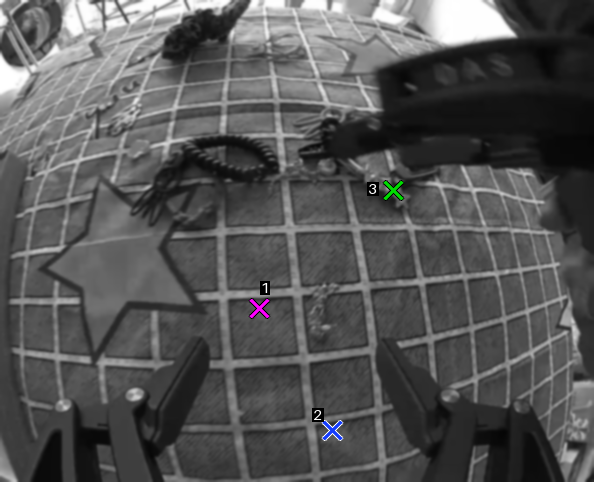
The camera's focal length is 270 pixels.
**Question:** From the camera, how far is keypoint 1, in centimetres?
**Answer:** 14.9 centimeters

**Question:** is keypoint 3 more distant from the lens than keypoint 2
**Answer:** yes

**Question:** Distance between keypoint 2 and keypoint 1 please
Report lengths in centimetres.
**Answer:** 8.6 centimeters

